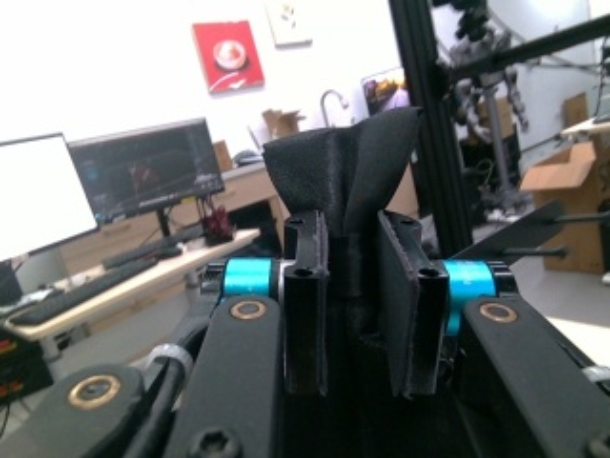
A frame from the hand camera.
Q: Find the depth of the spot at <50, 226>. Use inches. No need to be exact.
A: 55 in
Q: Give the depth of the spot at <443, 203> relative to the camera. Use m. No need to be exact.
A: 1.37 m
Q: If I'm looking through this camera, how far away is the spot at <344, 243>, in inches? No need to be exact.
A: 4 in
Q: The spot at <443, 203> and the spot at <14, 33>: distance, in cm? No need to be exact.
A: 263 cm
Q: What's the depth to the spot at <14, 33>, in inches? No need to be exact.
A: 95 in
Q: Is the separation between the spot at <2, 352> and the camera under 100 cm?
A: no
